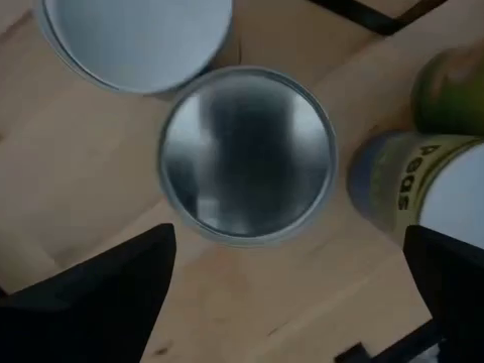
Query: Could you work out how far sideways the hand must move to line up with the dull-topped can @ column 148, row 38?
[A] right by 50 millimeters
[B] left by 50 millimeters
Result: [B] left by 50 millimeters
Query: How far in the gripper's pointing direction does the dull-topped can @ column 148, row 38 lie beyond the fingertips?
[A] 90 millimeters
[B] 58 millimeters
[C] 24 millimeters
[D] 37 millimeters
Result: [C] 24 millimeters
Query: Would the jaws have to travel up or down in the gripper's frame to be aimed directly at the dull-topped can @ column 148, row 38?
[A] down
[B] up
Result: [B] up
